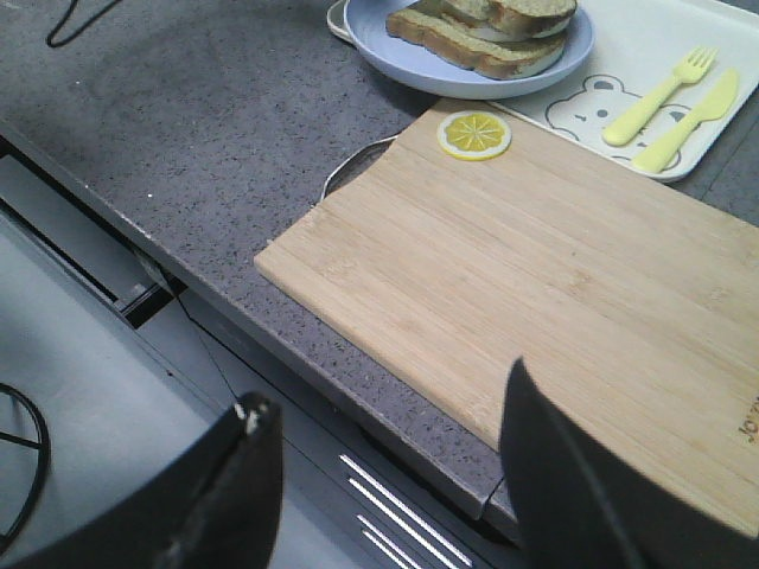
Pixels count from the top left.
According to the wrist camera, the bread @ (517, 20) sits relative to the claw's center line at 9.3 centimetres up.
In the photo, the bread @ (517, 20) is found to the right of the gripper.
You point straight at the lemon after moving 7.1 centimetres to the right and 0.8 centimetres up.
